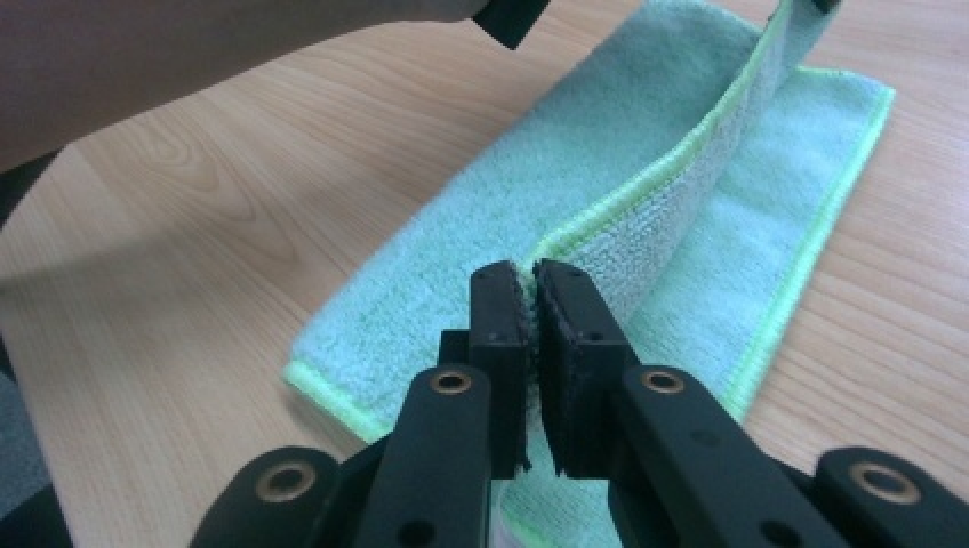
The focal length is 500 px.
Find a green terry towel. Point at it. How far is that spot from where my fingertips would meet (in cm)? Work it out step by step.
Where the fingertips would meet: pixel (522, 302), depth ~ 11.2 cm
Green terry towel: pixel (668, 179), depth ~ 12.5 cm
Ahead = object depth - fingertip depth = 12.5 - 11.2 = 1.3 cm
Right of the fingertips ~ 3.8 cm
Down from the fingertips ~ -3.0 cm
Total distance = sqrt(ahead**2 + right**2 + down**2) = sqrt(1.3**2 + 3.8**2 + (-3.0)**2) = 5.0 cm
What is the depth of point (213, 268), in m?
0.20
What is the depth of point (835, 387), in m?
0.14
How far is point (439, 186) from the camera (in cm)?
22.1
